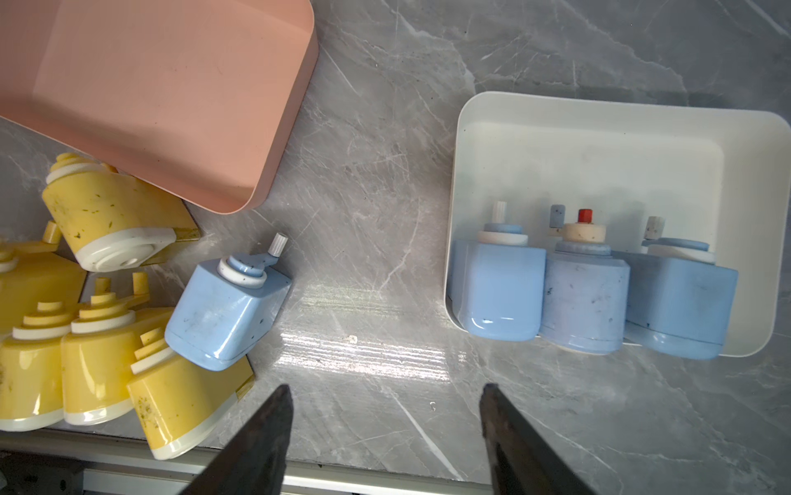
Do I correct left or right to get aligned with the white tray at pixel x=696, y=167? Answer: Right.
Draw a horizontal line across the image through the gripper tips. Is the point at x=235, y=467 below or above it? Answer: Below.
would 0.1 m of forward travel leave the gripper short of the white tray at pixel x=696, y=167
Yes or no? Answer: Yes.
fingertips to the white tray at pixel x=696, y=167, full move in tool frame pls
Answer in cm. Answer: 29.2 cm right, 2.9 cm up and 20.4 cm forward.
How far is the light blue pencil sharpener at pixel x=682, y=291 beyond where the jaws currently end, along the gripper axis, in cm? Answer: Approximately 9.3 cm.
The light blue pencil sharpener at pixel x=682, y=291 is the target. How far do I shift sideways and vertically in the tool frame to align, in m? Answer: 0.199 m right and 0.024 m down.
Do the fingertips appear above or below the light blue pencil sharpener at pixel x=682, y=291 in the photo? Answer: Below.
